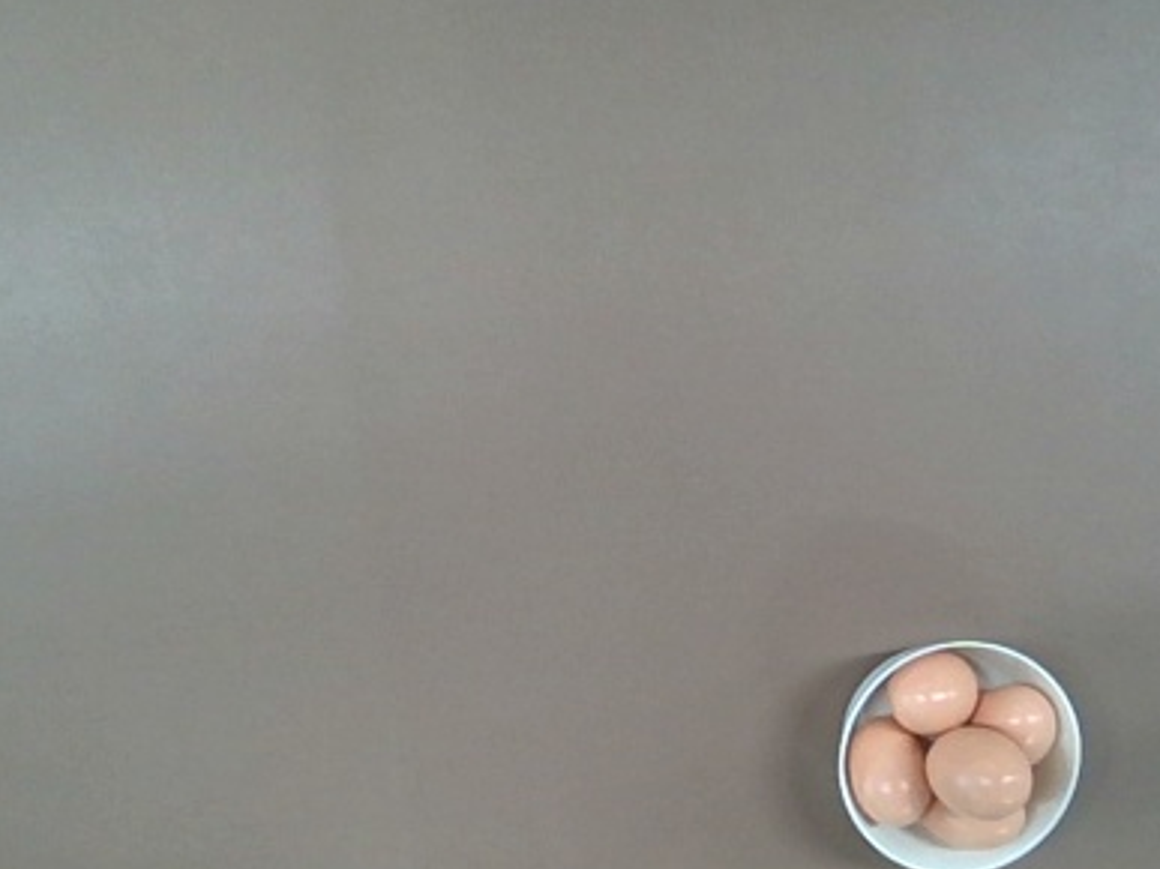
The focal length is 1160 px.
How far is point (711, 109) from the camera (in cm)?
55.4
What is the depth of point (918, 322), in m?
0.57
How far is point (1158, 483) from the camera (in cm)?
58.6
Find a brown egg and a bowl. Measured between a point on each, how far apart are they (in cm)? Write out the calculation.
Brown egg: at (888, 756), depth ≈ 56.3 cm
Bowl: at (1002, 666), depth ≈ 58.0 cm
Gap in the image plane ≈ 7.4 cm
Depth gap = 58.0 − 56.3 = 1.7 cm
Straight-line distance = √(gap in the image plane² + depth gap²) = √(7.4² + 1.7²) = 7.6 cm
